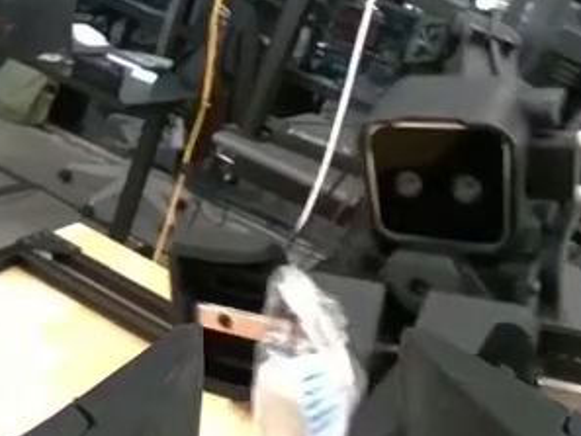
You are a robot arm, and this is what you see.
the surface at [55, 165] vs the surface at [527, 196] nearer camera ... surface at [527, 196]
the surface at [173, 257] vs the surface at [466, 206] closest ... surface at [466, 206]
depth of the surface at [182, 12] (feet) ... 11.2
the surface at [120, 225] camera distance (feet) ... 8.0
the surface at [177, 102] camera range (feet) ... 7.5
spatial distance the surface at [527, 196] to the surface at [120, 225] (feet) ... 7.7
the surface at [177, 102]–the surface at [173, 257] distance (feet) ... 7.0
